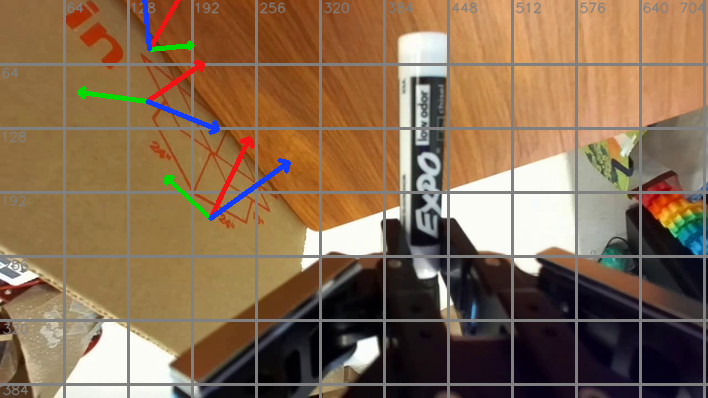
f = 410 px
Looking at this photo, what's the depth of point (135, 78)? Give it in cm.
24.9 centimetres.

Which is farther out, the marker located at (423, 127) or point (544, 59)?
Point (544, 59).

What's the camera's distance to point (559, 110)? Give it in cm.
29.9 centimetres.

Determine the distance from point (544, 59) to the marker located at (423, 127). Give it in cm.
17.2 centimetres.

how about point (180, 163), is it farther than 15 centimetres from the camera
Yes.

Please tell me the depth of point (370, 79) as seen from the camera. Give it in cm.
28.7 centimetres.

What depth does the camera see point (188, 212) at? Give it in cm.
25.9 centimetres.

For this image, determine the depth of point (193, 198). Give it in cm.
26.6 centimetres.

